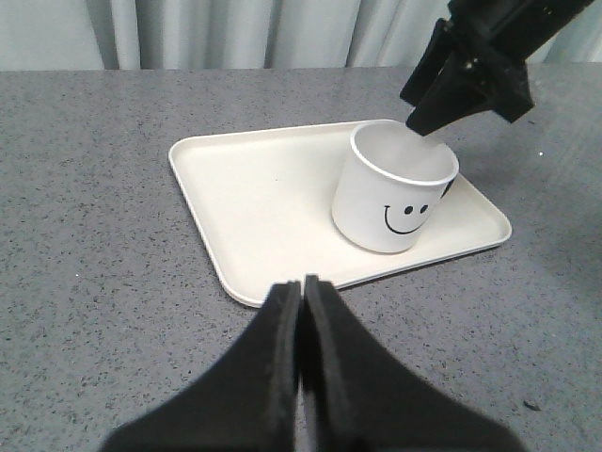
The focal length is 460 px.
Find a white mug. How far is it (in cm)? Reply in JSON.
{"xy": [371, 214], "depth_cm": 38.1}
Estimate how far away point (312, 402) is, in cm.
9.2
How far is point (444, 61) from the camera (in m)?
0.38
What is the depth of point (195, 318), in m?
0.33
